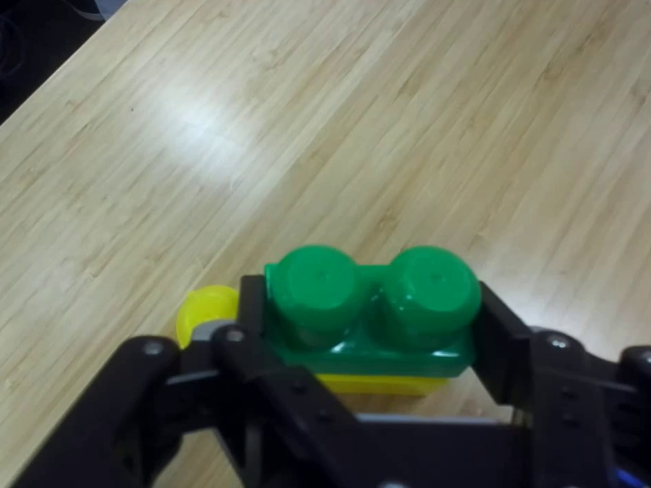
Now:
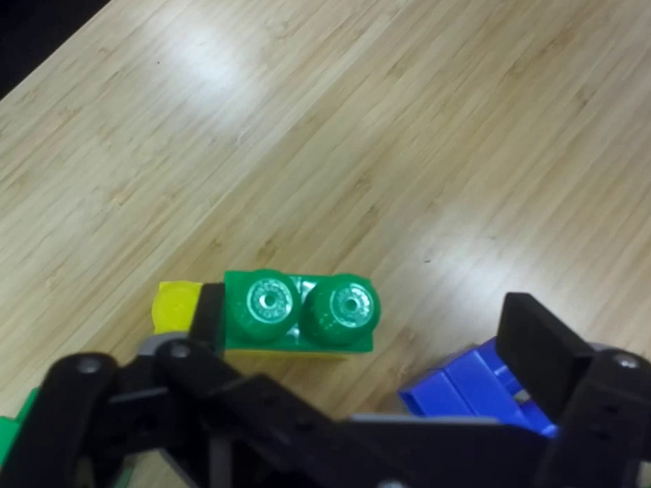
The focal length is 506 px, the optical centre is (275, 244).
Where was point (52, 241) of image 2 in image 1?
[13, 329]
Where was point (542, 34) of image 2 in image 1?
[575, 30]
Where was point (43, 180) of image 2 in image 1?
[2, 256]
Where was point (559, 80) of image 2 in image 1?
[606, 78]
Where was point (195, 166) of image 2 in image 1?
[181, 221]
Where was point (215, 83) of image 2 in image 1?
[199, 124]
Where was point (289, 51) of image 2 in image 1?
[282, 80]
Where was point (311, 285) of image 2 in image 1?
moved
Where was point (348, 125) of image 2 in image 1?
[360, 155]
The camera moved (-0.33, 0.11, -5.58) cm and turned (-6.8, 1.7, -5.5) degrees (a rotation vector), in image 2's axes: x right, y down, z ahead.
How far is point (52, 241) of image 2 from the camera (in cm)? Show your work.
Same point in image 1: (13, 329)
Lens distortion: small
With the camera's turn undone = (13, 329) rotated by (6.8, -1.7, 5.5) degrees = (-8, 243)
Parallax in x = -8 − 52 = -60 px
Pixels from centre = -8 − 275 = -283 px
Depth = (focal length × move right − pixels from centre × move ahead) / parallax = (506 × (-0.33) − (-283) × (-5.58)) / (-60) = (-166.98 − 1579.14) / (-60) = -1746.12 / (-60) = 29.1 cm
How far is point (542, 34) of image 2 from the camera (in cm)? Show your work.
Same point in image 1: (575, 30)
Lens distortion: small
With the camera's turn undone = (575, 30) rotated by (6.8, -1.7, 5.5) degrees = (594, -9)
Parallax in x = 594 − 542 = 52 px
Pixels from centre = 594 − 275 = 319 px
Depth = (focal length × move right − pixels from centre × move ahead) / parallax = (506 × (-0.33) − 319 × (-5.58)) / 52 = (-166.98 − (-1780.02)) / 52 = 1613.04 / 52 = 31.0 cm
